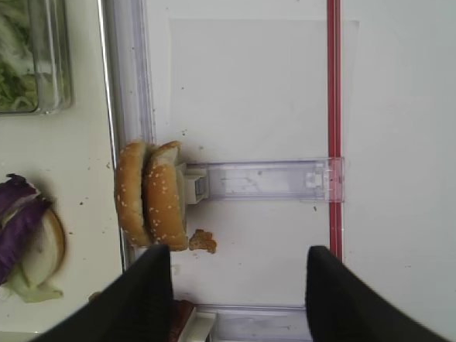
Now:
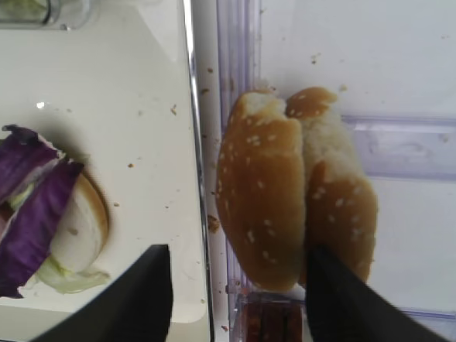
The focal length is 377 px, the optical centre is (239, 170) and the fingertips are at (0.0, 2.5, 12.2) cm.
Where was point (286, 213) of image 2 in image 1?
[130, 179]
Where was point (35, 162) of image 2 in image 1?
[21, 194]
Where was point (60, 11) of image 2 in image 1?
[43, 105]
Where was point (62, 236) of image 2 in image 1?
[31, 253]
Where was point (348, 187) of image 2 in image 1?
[161, 168]
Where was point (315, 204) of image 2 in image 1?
[149, 179]
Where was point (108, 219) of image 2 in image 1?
[64, 243]
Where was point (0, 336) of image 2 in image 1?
out of view
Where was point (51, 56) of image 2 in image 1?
[40, 137]
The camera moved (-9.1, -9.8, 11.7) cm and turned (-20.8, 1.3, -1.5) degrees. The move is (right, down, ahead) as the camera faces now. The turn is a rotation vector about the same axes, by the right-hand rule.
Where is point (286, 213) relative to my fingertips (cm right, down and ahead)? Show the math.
Same point in image 1: (130, 179)
Lens distortion: small
Without the rotation = (130, 179) rotated by (20.8, -1.3, 1.5) degrees = (115, 33)
Shift in y = 33 − 213 = -180 px
Pixels from centre = 33 − 170 = -137 px
Depth = (focal length × move down − pixels from centre × move ahead) / shift = (377 × (-9.8) − (-137) × 11.7) / (-180) = (-3694.6 − (-1602.9)) / (-180) = -2091.7 / (-180) = 11.6 cm
Right of the camera = (x − centre x) × depth / focal length = (286 − 239) × 11.6 / 377 = 1.4 cm
Down from the camera = (y − centre y) × depth / focal length = (213 − 170) × 11.6 / 377 = 1.3 cm
Offset = (right, down, depth) − fingertips = (1.4, 1.3, 11.6) − (0.0, 2.5, 12.2) = (1.4, -1.2, -0.6) cm
Between the fingers? maybe
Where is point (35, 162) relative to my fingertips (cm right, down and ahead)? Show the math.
Same point in image 1: (21, 194)
Lens distortion: small
Without the rotation = (21, 194) rotated by (20.8, -1.3, 1.5) degrees = (0, 47)
Shift in y = 47 − 162 = -115 px
Pixels from centre = 47 − 170 = -123 px
Depth = (focal length × move down − pixels from centre × move ahead) / shift = (377 × (-9.8) − (-123) × 11.7) / (-115) = (-3694.6 − (-1439.1)) / (-115) = -2255.5 / (-115) = 19.6 cm
Right of the camera = (x − centre x) × depth / focal length = (35 − 239) × 19.6 / 377 = -10.6 cm
Down from the camera = (y − centre y) × depth / focal length = (162 − 170) × 19.6 / 377 = -0.4 cm
Offset = (right, down, depth) − fingertips = (-10.6, -0.4, 19.6) − (0.0, 2.5, 12.2) = (-10.6, -2.9, 7.4) cm
Between the fingers? no
